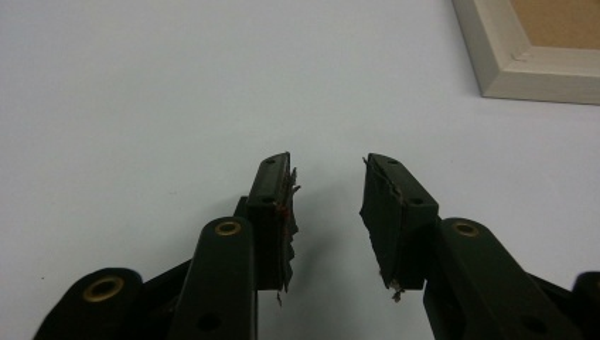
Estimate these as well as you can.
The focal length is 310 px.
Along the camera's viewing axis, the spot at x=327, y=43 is 20.5cm out.
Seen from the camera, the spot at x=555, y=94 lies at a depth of 17.8cm.
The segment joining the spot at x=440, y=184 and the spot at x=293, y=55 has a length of 12.0cm.
